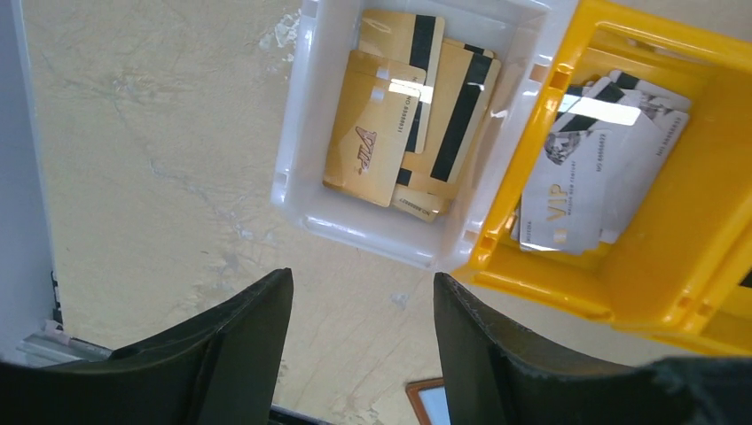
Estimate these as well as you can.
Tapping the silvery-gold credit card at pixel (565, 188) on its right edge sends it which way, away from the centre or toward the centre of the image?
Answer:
toward the centre
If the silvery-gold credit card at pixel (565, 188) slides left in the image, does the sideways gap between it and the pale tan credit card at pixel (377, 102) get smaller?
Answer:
yes
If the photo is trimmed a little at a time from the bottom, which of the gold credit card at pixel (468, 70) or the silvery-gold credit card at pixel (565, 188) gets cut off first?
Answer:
the silvery-gold credit card
